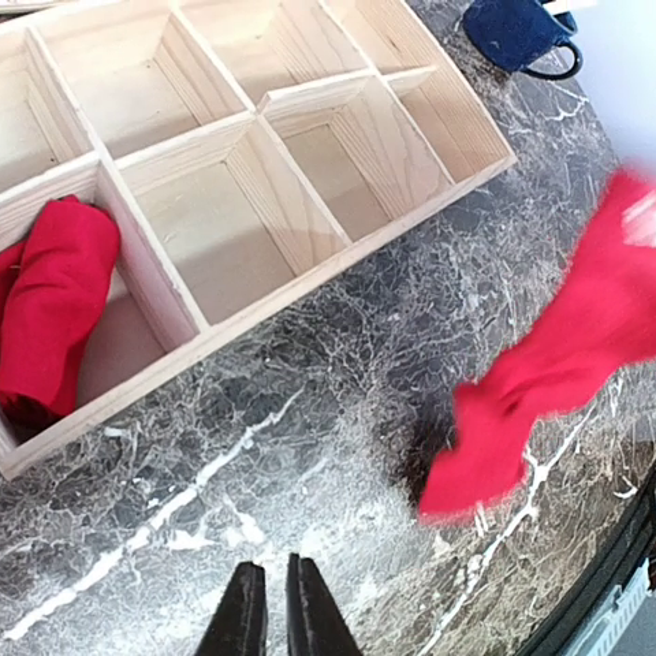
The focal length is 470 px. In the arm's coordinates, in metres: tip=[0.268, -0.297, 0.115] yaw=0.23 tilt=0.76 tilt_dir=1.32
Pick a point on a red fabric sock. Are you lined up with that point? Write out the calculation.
Red fabric sock: at (36, 334)
Going straight down, the gripper lands at: (171, 511)
Error right in the image: about -0.055 m
Error up in the image: about 0.061 m
Image right, in the arm's axes = (cos(yaw), sin(yaw)) = (cos(0.23), sin(0.23)) = (0.974, 0.228)
Image up, in the arm's axes = (-sin(yaw), cos(yaw)) = (-0.228, 0.974)
Move = error right * image right + error up * image up = -0.055 * (0.974, 0.228) + 0.061 * (-0.228, 0.974) = (-0.067, 0.047) m
Target = tip + move = (0.268, -0.297) + (-0.067, 0.047) = (0.201, -0.250) m
Distance to move = sqrt((-0.067)^2 + 0.047^2) = 0.082 m
Lined up (within 0.02 m)? 0.082 >= 0.02, so no
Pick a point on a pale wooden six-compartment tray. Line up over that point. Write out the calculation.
Pale wooden six-compartment tray: at (257, 140)
Going straight down, the gripper lands at: (171, 511)
Error right in the image: about 0.025 m
Error up in the image: about 0.159 m
Image right, in the arm's axes = (cos(yaw), sin(yaw)) = (cos(0.23), sin(0.23)) = (0.974, 0.228)
Image up, in the arm's axes = (-sin(yaw), cos(yaw)) = (-0.228, 0.974)
Move = error right * image right + error up * image up = 0.025 * (0.974, 0.228) + 0.159 * (-0.228, 0.974) = (-0.012, 0.161) m
Target = tip + move = (0.268, -0.297) + (-0.012, 0.161) = (0.256, -0.136) m
Distance to move = sqrt((-0.012)^2 + 0.161^2) = 0.161 m
Lined up to begin with (within 0.02 m)? 0.161 >= 0.02, so no
